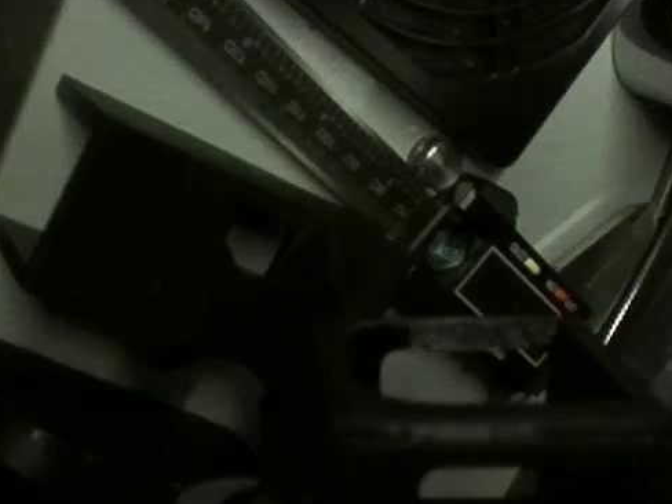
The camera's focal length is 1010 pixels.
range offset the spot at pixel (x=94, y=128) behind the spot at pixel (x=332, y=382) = 0.038 meters
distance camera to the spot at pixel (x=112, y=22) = 0.198 meters
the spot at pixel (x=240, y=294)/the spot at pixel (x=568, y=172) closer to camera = the spot at pixel (x=240, y=294)
